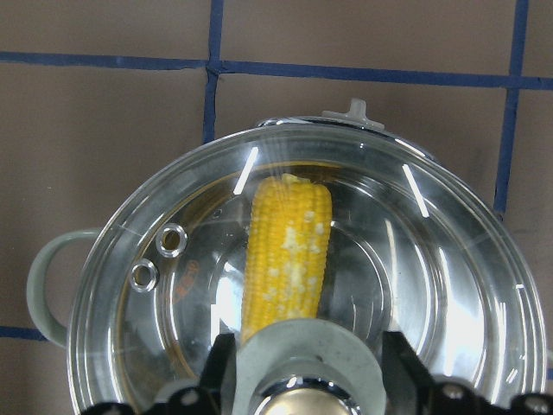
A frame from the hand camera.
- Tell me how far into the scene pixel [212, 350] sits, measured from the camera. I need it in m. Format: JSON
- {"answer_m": 0.139}
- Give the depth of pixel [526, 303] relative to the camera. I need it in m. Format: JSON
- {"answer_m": 0.204}
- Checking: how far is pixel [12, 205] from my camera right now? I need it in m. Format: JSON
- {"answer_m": 0.347}
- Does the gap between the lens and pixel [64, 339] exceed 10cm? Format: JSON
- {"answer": true}
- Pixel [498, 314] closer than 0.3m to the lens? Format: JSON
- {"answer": true}
